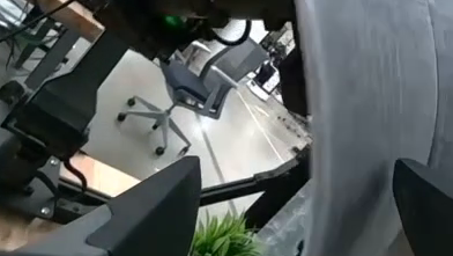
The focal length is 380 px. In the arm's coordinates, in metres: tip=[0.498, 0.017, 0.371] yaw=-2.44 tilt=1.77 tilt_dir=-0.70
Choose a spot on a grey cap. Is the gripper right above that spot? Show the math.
Grey cap: at (384, 64)
Spot straight below the gripper: (305, 177)
Error right in the image ≈ -0.002 m
Error up in the image ≈ 0.007 m
Image right, in the arm's axes = (cos(yaw), sin(yaw)) = (cos(-2.44), sin(-2.44)) = (-0.764, -0.645)
Image up, in the arm's axes = (-sin(yaw), cos(yaw)) = (0.645, -0.764)
Move = error right × image right + error up × image up = -0.002 × (-0.764, -0.645) + 0.007 × (0.645, -0.764) = (0.006, -0.004) m
Goal = tip + move = (0.498, 0.017) + (0.006, -0.004) = (0.504, 0.013) m
Distance to move = √(0.006² + (-0.004)²) = 0.007 m
Lined up (within 0.02 m)? 0.007 < 0.02, so yes
